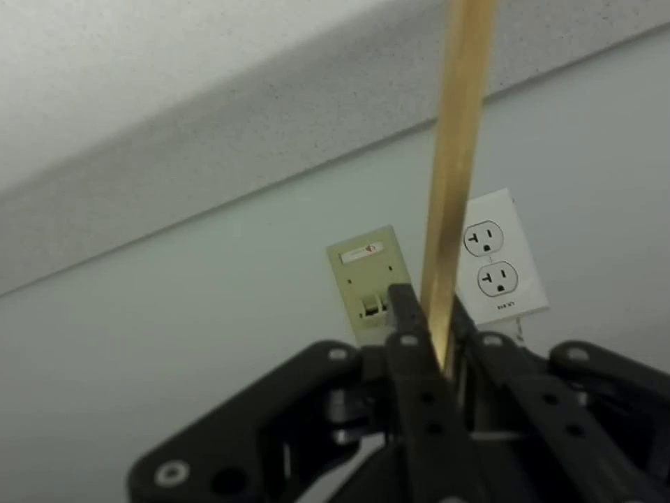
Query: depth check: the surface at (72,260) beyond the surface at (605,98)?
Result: yes
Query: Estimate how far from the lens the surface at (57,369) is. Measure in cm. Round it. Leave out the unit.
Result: 59
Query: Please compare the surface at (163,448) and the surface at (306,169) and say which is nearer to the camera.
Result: surface at (163,448)
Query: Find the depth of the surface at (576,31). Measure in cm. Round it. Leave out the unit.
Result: 41
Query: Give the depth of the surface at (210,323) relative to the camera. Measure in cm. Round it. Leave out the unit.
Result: 53
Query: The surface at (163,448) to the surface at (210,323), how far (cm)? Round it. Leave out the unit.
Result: 45
